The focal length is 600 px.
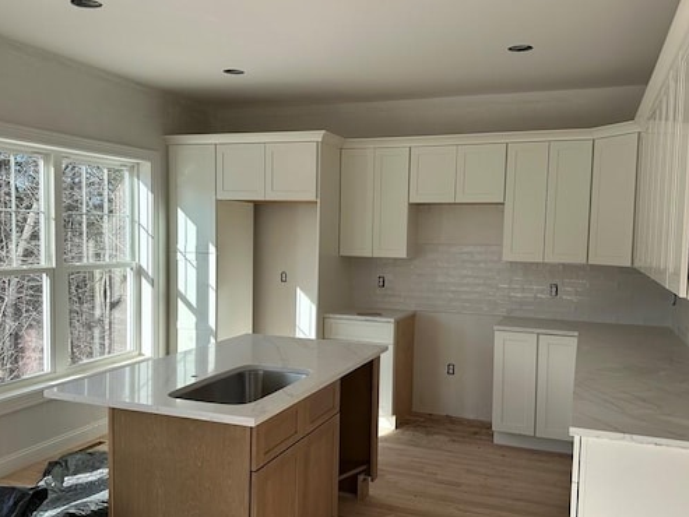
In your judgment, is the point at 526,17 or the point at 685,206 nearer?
the point at 685,206

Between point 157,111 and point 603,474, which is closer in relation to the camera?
point 603,474

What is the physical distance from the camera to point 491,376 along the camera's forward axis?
5.01 m

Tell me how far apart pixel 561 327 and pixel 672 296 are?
87 centimetres

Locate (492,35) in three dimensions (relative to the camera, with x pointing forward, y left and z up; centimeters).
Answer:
(344, -84, 126)

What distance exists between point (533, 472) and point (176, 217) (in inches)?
136

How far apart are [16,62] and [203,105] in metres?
2.00

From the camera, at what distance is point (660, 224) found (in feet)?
8.64

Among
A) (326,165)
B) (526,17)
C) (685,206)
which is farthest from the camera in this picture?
(326,165)

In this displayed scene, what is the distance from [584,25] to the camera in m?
3.26

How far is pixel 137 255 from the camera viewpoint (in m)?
5.01

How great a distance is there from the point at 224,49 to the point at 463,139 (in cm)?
192

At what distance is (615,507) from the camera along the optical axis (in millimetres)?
2084

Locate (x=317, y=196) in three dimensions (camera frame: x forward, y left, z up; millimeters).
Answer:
(4767, 208, 488)

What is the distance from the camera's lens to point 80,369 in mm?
4438

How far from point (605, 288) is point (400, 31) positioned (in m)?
2.61

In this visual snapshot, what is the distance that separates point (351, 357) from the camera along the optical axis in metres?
3.10

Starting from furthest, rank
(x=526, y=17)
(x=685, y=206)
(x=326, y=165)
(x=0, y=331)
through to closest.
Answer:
(x=326, y=165) → (x=0, y=331) → (x=526, y=17) → (x=685, y=206)

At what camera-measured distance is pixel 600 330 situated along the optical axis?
4.30m

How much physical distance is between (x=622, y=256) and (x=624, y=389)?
5.76 ft

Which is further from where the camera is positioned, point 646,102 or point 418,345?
point 418,345

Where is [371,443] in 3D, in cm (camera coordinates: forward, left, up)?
(358, -16, -111)

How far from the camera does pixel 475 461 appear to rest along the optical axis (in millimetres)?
4144
